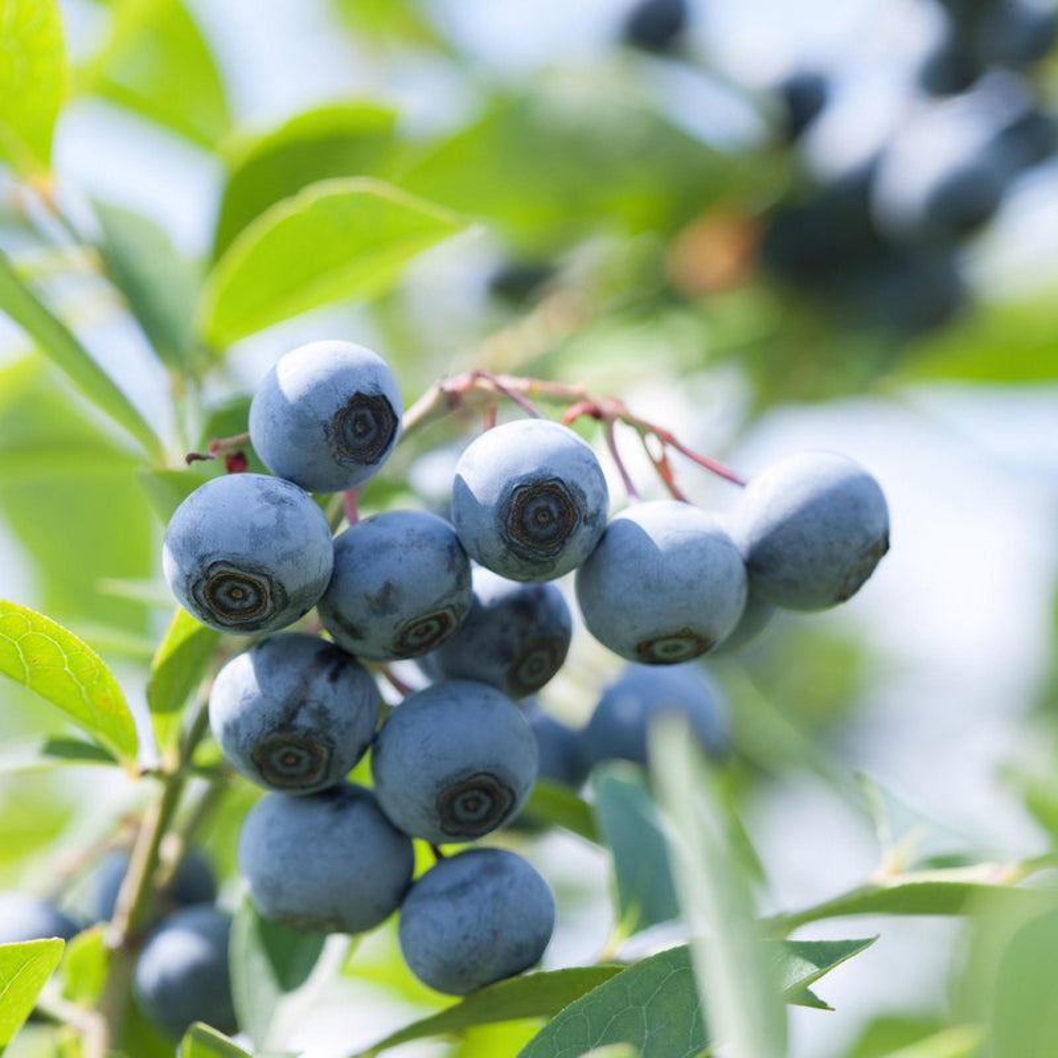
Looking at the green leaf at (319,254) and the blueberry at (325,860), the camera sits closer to the blueberry.
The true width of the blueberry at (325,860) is 1.5 centimetres.
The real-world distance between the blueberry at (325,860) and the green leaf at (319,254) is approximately 6.3 centimetres.
